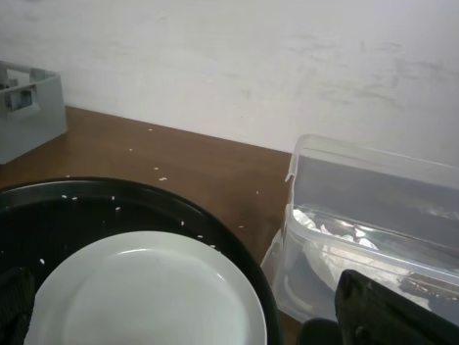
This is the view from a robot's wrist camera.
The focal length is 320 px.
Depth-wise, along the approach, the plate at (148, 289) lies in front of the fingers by 146 mm.
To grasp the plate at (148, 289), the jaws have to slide left.
